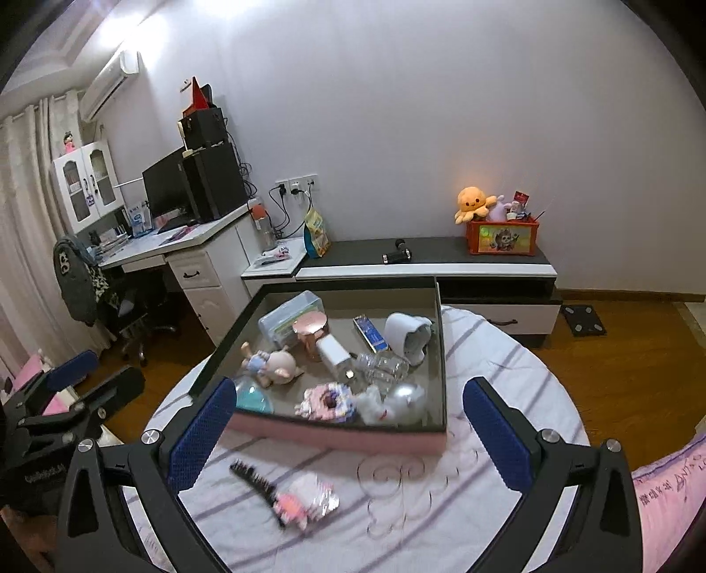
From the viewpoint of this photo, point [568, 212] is 1.022 m away.
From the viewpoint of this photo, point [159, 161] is 1.220 m away.
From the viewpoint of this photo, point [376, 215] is 1.346 m away.
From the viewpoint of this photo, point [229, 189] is 1.225 m away.
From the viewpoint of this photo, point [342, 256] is 1.301 m away.
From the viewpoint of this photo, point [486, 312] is 1.071 m away.
